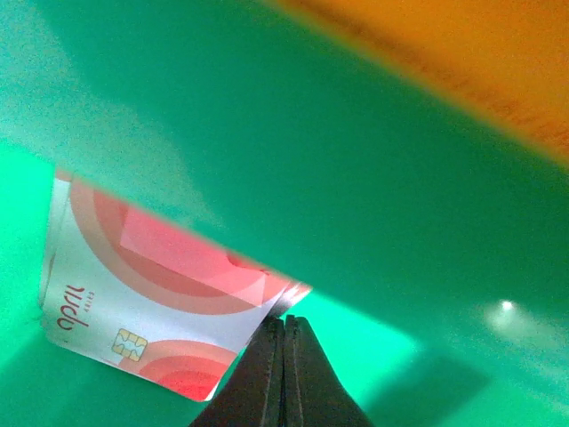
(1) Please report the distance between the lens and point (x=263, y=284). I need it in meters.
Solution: 0.089 m.
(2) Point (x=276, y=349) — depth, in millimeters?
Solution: 72 mm.
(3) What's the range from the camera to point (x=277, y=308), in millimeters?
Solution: 92 mm.
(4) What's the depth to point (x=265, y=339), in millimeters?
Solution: 74 mm.
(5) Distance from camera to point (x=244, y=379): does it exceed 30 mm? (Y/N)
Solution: Y.
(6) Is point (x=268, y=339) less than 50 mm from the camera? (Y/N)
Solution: N.
